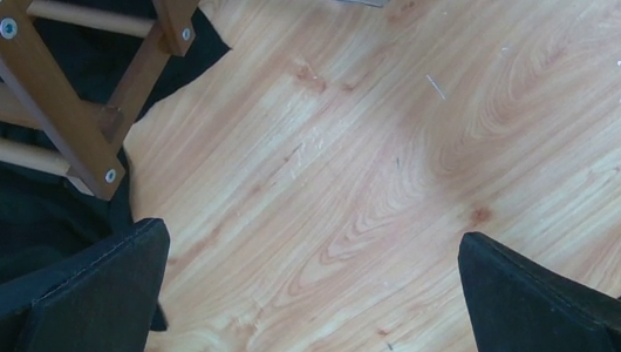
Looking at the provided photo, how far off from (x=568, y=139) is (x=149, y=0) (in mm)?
337

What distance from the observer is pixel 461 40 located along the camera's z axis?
1.187ft

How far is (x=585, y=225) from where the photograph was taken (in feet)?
1.23

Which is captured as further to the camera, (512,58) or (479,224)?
(479,224)

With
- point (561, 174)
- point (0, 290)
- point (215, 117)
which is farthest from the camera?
point (215, 117)

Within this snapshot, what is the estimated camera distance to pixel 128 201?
1.449ft

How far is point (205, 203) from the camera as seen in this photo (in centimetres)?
44.0

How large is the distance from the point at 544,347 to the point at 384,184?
30.9cm

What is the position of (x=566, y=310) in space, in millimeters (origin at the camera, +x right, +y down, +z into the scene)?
(44, 23, 86)

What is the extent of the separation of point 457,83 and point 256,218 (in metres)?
0.20

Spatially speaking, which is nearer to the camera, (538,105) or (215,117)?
(538,105)

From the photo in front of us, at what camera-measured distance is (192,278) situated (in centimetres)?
46.2

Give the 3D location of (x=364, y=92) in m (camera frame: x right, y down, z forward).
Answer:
(0.042, -0.064, 0.386)

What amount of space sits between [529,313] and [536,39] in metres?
0.30

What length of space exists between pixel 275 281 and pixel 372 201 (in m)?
0.11

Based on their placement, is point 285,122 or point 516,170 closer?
point 516,170

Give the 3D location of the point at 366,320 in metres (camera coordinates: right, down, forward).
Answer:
(0.048, 0.124, 0.434)

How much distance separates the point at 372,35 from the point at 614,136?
0.19 m

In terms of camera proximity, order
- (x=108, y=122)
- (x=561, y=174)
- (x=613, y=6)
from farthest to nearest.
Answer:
(x=561, y=174) > (x=613, y=6) > (x=108, y=122)

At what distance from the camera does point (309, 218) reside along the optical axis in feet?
1.39

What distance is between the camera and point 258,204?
0.43 meters

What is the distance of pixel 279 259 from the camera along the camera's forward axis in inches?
17.24

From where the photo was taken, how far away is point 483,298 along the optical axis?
0.13 meters
